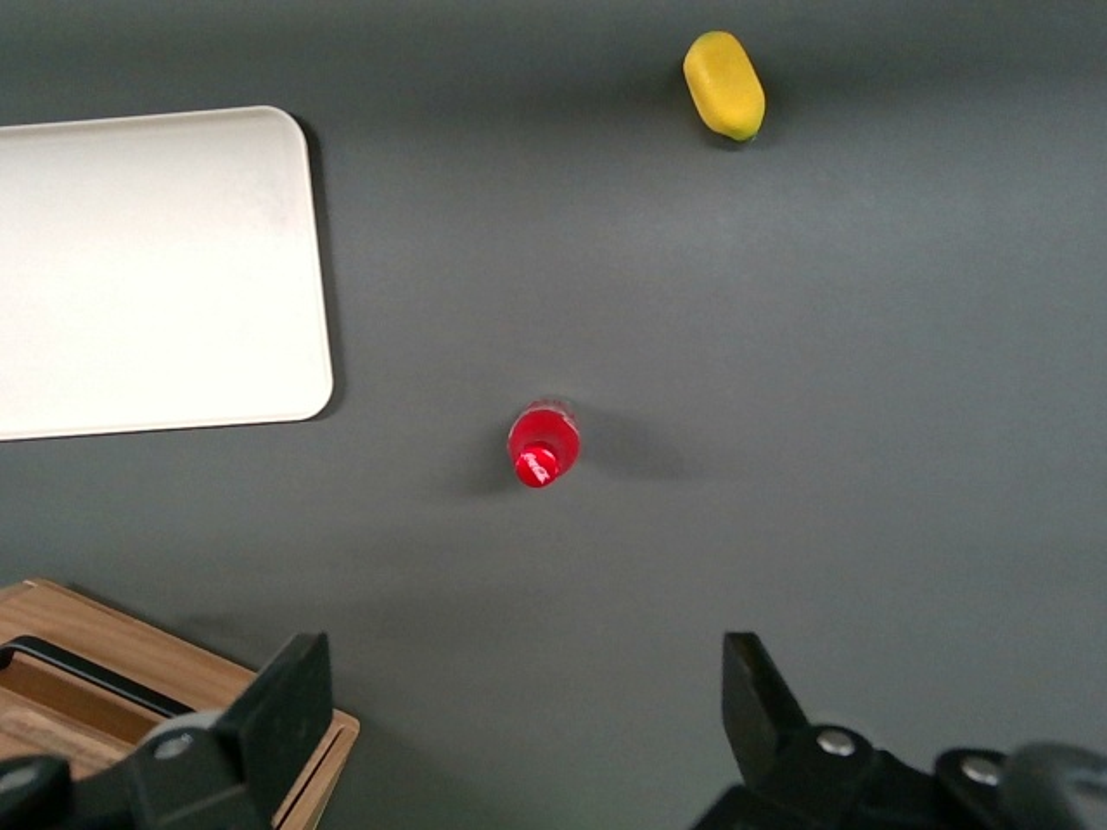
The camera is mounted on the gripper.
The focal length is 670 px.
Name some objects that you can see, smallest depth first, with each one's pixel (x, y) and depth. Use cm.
red bottle: [543, 440]; 44.7 cm
wooden box: [44, 709]; 49.9 cm
yellow mango: [725, 87]; 53.7 cm
white tray: [158, 272]; 59.5 cm

